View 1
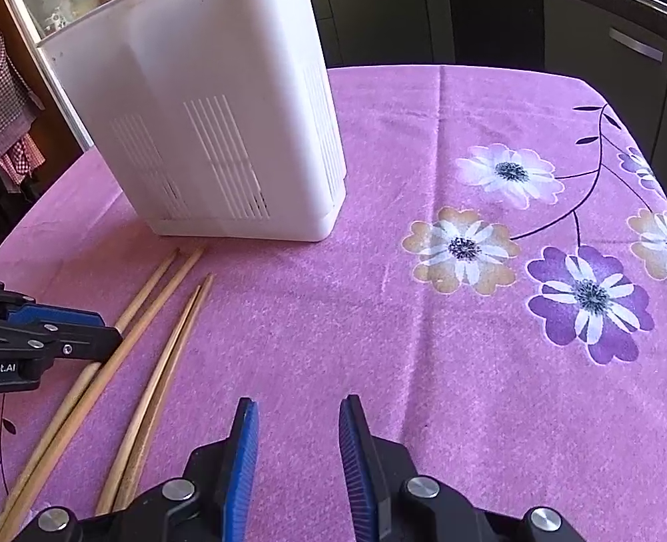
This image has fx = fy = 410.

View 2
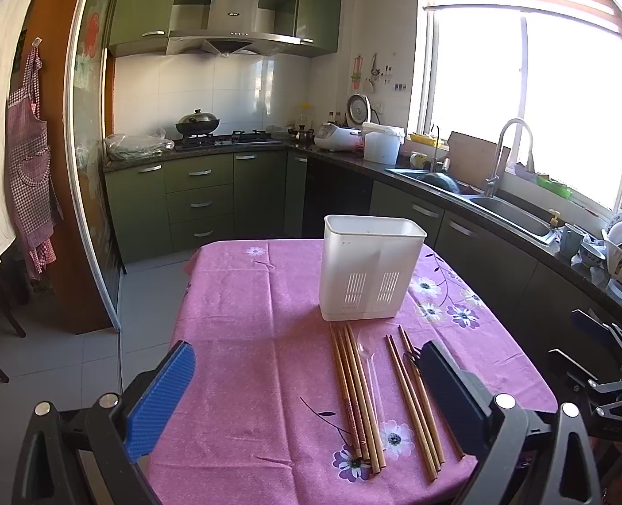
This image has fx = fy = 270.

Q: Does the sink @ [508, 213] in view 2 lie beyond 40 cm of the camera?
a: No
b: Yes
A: b
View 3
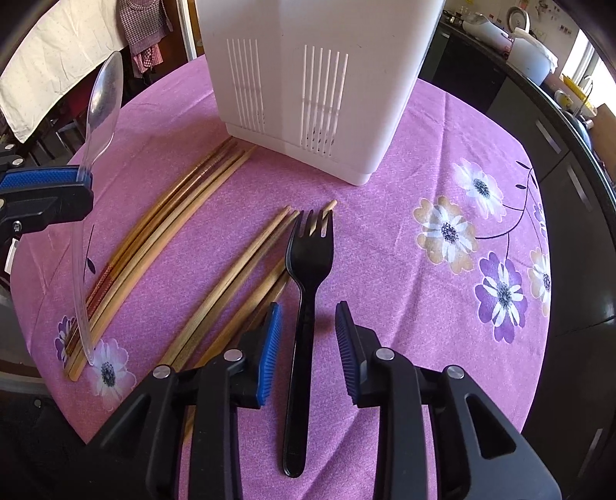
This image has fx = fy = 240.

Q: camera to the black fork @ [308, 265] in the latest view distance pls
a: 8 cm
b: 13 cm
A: b
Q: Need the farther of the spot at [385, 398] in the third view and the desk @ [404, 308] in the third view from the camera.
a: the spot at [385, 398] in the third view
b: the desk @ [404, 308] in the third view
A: b
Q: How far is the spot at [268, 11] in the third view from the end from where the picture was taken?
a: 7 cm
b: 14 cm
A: b
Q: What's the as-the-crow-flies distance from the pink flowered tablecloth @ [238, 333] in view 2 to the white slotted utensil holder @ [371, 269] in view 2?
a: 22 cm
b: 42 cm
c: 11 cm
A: a
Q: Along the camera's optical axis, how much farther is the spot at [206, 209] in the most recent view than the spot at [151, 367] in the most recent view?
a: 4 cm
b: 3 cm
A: a
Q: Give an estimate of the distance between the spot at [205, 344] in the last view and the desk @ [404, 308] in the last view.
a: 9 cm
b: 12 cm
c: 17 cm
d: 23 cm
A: b
